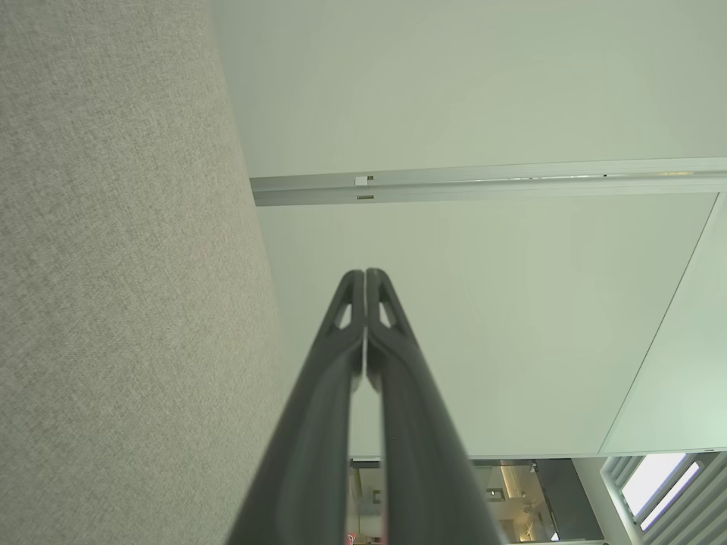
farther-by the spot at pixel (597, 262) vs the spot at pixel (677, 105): 0.170 metres
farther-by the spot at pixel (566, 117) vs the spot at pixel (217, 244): 0.320 metres
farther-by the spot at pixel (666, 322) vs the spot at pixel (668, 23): 0.307 metres
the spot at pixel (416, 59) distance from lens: 0.603 metres
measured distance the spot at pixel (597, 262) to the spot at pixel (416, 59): 0.554 metres
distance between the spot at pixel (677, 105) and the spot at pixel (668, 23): 0.137 metres
